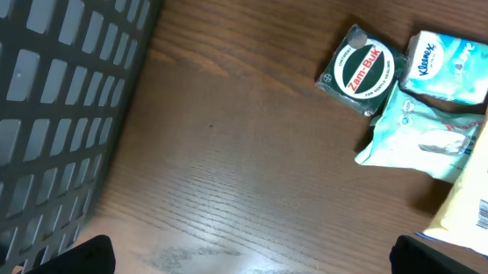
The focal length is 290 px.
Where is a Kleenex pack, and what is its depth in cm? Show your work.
Pixel: (451, 64)
Opposite edges: (442, 98), (457, 37)
Span in pixels = √((457 - 442)² + (98 - 37)²) = 63 px
Actual span ≈ 5.5 cm
Distance = focal length × actual span / span in pixels = 290 × 5.5 / 63 = 25.3 cm
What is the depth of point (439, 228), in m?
0.27
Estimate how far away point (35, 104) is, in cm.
15.4
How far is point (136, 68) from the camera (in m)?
0.28
